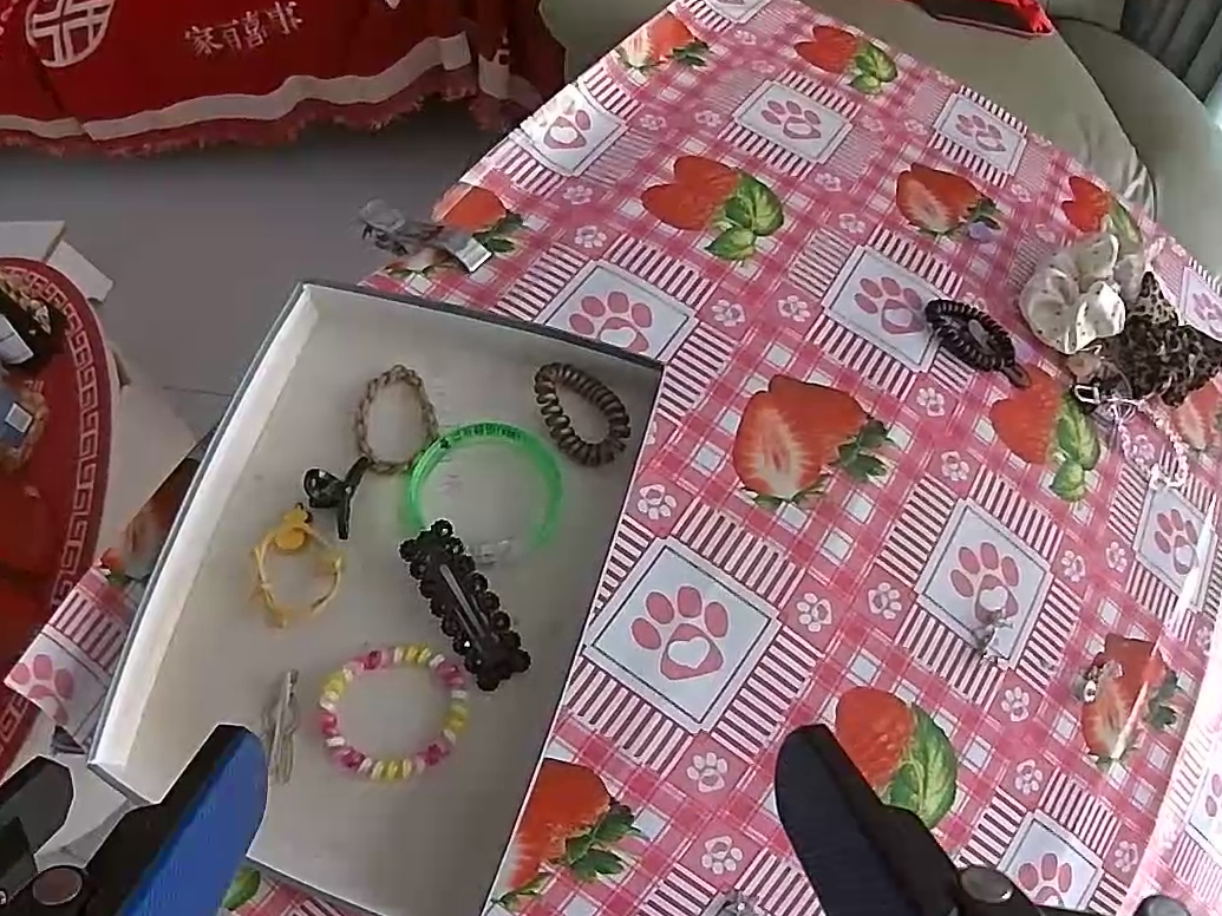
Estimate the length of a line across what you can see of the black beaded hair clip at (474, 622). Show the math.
True size ≈ 8.3 cm
Opposite edges: (422, 532), (507, 678)
Size in the image = √((507 − 422)² + (678 − 532)²) = 169 px
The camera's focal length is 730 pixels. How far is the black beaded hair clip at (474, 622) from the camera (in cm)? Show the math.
Depth = focal length × true size / size in the image = 730 × 8.3 / 169 = 35.9 cm
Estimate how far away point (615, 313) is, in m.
0.417
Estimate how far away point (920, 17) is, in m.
0.644
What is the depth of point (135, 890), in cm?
7.0
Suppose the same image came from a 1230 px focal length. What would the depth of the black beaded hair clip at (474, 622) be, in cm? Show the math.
Depth = focal length × true size / size in the image = 1230 × 8.3 / 169 = 60.4 cm
